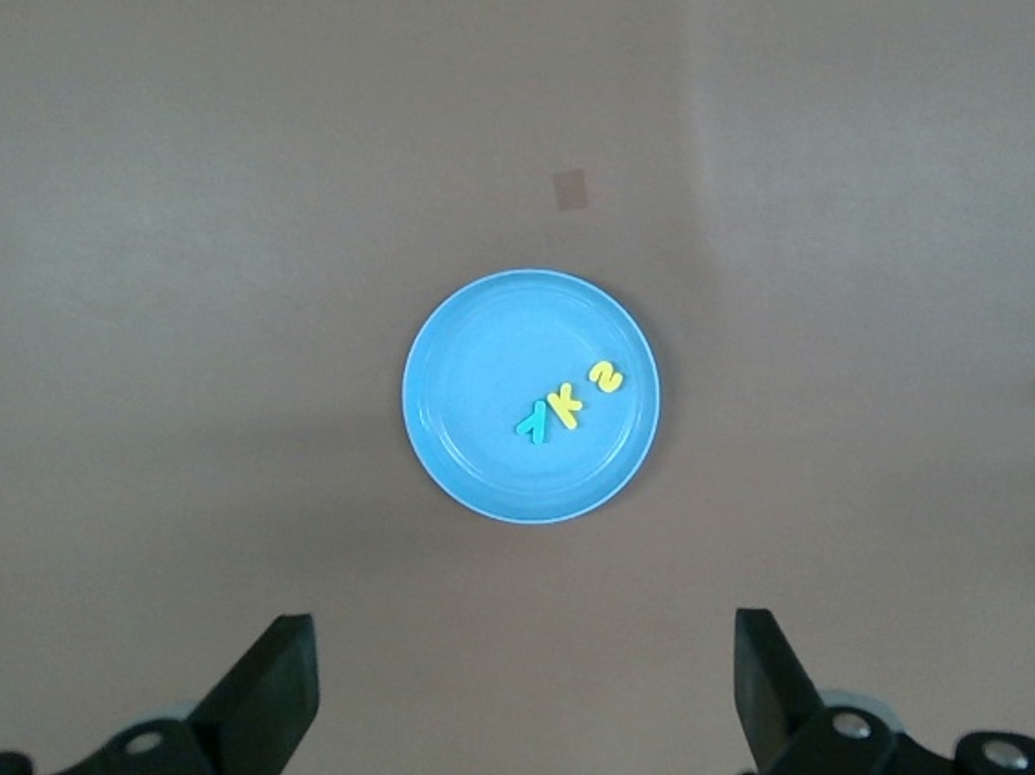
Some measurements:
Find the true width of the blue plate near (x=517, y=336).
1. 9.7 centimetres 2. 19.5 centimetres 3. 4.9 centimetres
2. 19.5 centimetres
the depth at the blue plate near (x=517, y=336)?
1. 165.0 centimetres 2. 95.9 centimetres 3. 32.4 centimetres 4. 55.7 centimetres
4. 55.7 centimetres
